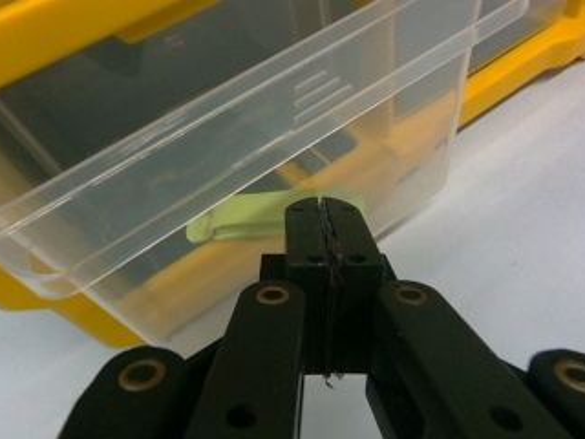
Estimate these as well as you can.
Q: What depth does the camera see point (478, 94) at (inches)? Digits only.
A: 7.1
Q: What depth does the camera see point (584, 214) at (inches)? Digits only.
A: 6.2
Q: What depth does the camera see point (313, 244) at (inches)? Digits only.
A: 3.4
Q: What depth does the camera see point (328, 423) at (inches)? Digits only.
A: 5.1
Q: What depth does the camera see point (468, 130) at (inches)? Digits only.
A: 7.8
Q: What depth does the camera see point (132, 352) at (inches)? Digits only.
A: 2.4
